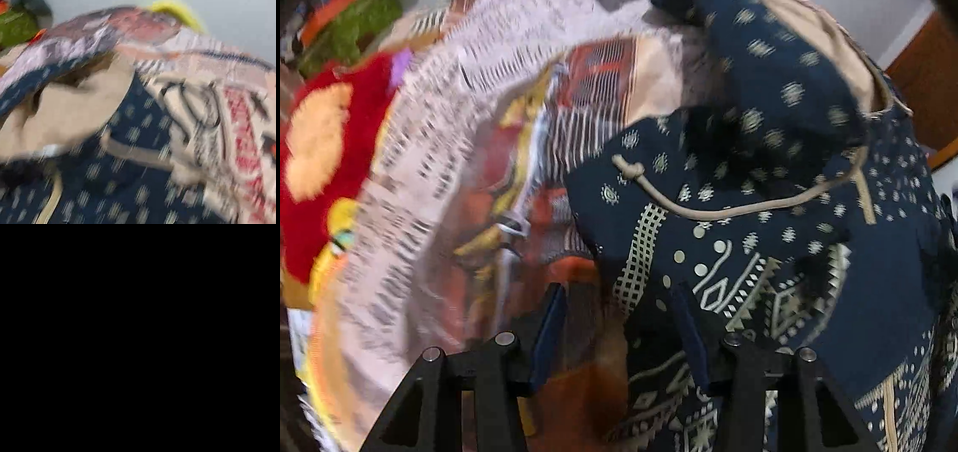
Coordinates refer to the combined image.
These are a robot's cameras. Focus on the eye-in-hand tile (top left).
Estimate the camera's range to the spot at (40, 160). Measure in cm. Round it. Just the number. 21
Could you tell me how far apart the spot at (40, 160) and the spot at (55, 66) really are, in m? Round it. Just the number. 0.18
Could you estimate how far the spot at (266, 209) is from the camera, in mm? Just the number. 218
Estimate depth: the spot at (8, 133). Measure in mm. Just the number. 244
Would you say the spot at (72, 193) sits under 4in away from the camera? Nope.
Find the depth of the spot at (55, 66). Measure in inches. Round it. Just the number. 13
